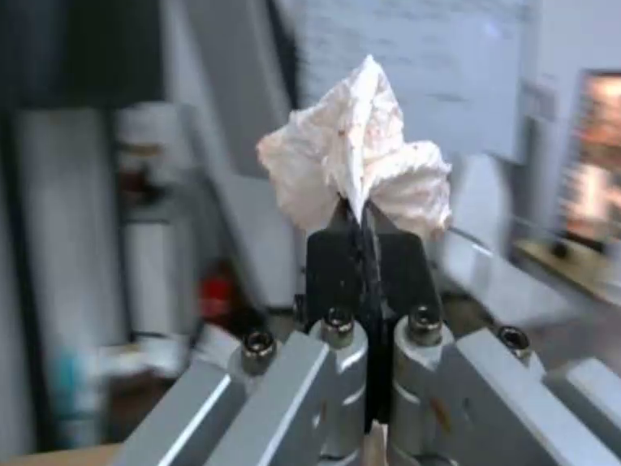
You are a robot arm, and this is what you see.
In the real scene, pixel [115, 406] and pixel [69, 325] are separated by 180 mm, point to point.
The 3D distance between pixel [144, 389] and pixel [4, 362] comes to 337 mm.
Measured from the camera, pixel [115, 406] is 960 mm away.
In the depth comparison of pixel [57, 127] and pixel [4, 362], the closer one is pixel [4, 362].
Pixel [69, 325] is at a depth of 903 mm.
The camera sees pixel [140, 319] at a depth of 1358 mm.
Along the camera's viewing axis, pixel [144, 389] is 1011 mm out.
